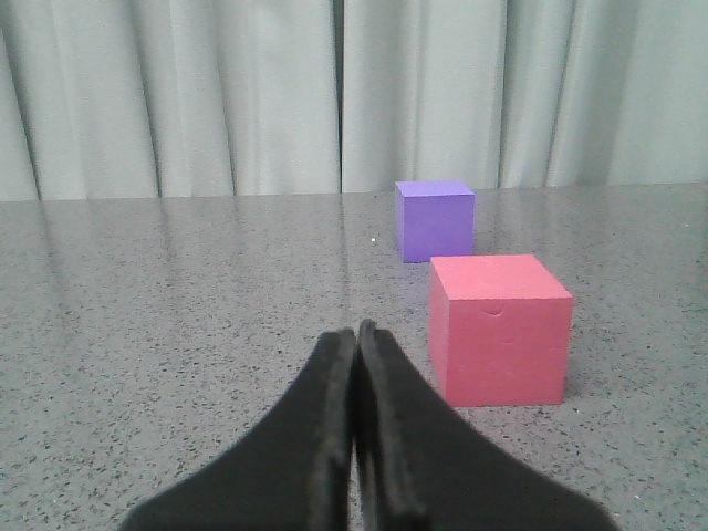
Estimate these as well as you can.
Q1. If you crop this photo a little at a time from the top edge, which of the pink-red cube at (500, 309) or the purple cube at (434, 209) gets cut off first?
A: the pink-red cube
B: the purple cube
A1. B

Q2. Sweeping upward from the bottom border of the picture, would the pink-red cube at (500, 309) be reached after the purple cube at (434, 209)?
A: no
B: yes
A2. A

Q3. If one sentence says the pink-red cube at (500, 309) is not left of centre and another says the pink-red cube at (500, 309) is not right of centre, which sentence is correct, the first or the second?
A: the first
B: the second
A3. A

